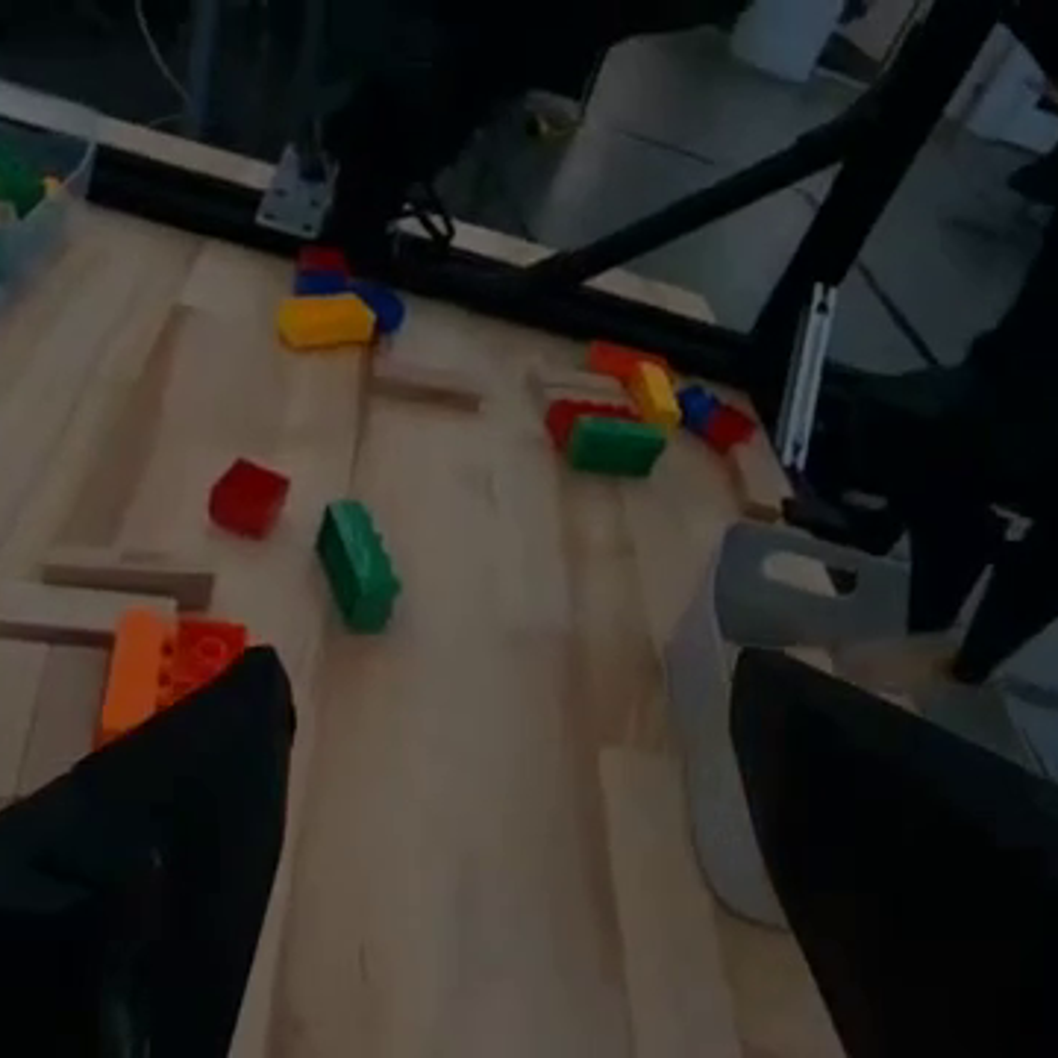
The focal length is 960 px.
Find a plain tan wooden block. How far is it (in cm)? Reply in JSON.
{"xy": [74, 568], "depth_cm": 42.4}
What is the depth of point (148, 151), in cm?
84.6
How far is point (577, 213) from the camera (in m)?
3.35
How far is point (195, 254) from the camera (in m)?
0.72
